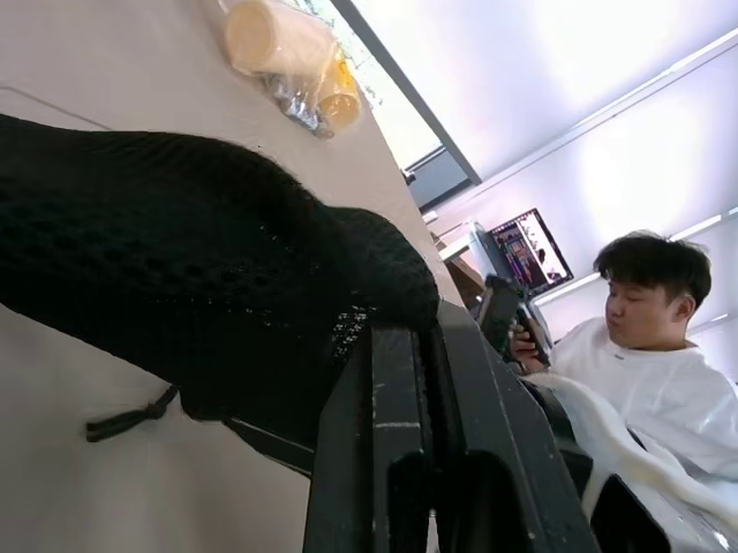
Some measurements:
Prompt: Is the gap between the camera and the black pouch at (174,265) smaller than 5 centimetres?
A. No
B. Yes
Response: A

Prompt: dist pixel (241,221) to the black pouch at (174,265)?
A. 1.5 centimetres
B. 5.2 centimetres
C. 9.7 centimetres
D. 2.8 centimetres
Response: A

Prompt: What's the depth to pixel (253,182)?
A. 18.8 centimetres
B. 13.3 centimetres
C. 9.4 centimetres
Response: C

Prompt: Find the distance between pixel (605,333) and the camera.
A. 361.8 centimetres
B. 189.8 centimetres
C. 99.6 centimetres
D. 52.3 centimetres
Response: C

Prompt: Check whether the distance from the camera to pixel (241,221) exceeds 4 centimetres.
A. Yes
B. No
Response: A

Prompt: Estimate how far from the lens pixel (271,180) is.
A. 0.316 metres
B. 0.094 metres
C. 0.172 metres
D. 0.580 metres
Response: B

